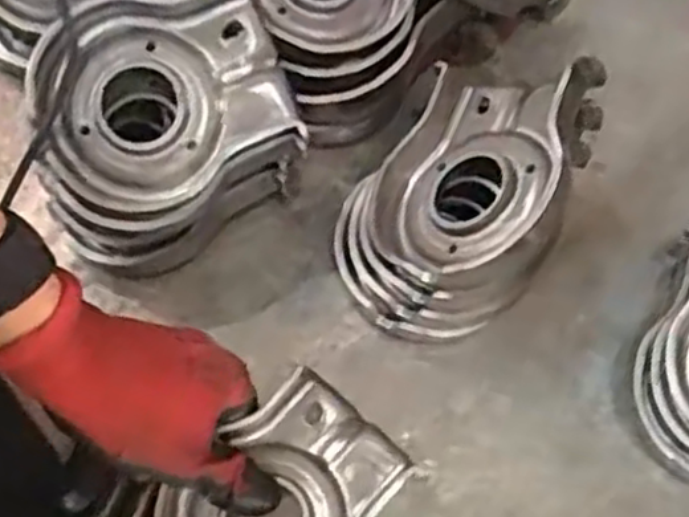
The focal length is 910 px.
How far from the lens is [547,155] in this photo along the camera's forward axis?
45.3 cm

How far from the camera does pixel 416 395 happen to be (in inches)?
19.09

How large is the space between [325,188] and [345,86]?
0.205 feet

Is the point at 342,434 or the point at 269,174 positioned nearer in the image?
the point at 342,434

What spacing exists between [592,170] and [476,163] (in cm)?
10.8

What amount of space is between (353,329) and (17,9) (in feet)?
0.900

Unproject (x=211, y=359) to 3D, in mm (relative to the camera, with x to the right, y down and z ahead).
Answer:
(-62, 48, 424)

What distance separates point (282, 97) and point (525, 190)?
14.1 centimetres

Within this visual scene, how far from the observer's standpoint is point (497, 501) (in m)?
0.462

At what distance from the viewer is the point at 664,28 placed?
1.994 ft

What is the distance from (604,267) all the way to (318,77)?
0.196 meters

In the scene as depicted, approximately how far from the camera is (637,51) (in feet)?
1.934

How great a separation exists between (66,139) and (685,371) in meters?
0.333

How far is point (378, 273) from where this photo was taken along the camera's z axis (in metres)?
0.469

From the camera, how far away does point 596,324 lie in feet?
1.681

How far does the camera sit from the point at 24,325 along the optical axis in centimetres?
35.7

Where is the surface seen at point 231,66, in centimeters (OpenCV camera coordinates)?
(-5.5, -9.2, 46.0)

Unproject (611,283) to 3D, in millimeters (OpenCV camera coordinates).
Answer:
(155, 15, 526)

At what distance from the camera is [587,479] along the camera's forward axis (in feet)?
1.533
